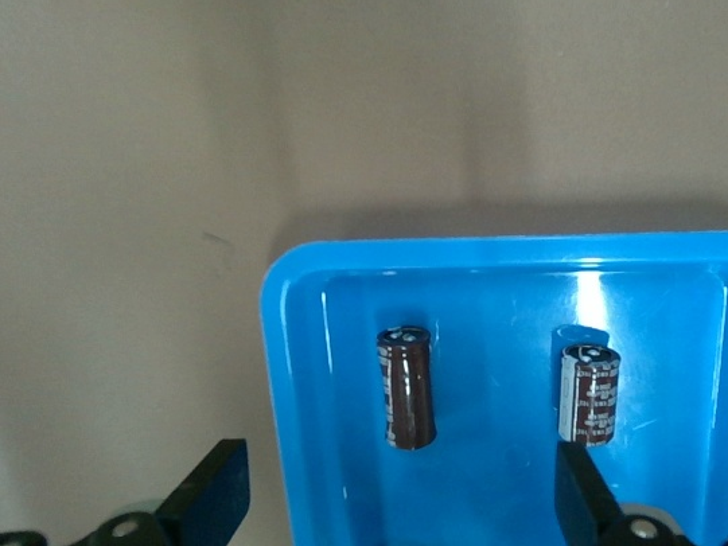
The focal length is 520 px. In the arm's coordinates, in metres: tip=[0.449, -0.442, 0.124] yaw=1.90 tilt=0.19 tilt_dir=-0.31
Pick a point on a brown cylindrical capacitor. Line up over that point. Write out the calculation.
Brown cylindrical capacitor: at (401, 346)
Spot straight below the gripper: (442, 327)
Offset right in the picture ≈ -0.018 m
Offset up in the picture ≈ -0.001 m
Picture right, in the arm's axes = (cos(yaw), sin(yaw)) = (cos(1.90), sin(1.90)) = (-0.323, 0.946)
Picture up, in the arm's axes = (-sin(yaw), cos(yaw)) = (-0.946, -0.323)
Move = offset right × picture right + offset up × picture up = -0.018 × (-0.323, 0.946) + (-0.001) × (-0.946, -0.323) = (0.007, -0.017) m
Target = tip + move = (0.449, -0.442) + (0.007, -0.017) = (0.456, -0.459) m
Length of the move = √(0.007² + (-0.017)²) = 0.018 m
Lined up before the move (within 0.02 m)? 0.018 < 0.02, so yes
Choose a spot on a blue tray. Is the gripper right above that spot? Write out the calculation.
Blue tray: at (701, 309)
Spot straight below the gripper: (442, 327)
Offset right in the picture ≈ 0.136 m
Offset up in the picture ≈ 0.013 m
Picture right, in the arm's axes = (cos(yaw), sin(yaw)) = (cos(1.90), sin(1.90)) = (-0.323, 0.946)
Picture up, in the arm's axes = (-sin(yaw), cos(yaw)) = (-0.946, -0.323)
Move = offset right × picture right + offset up × picture up = 0.136 × (-0.323, 0.946) + 0.013 × (-0.946, -0.323) = (-0.056, 0.124) m
Target = tip + move = (0.449, -0.442) + (-0.056, 0.124) = (0.393, -0.318) m
Length of the move = √((-0.056)² + 0.124²) = 0.136 m
Lined up (within 0.02 m)? 0.136 ≥ 0.02, so no
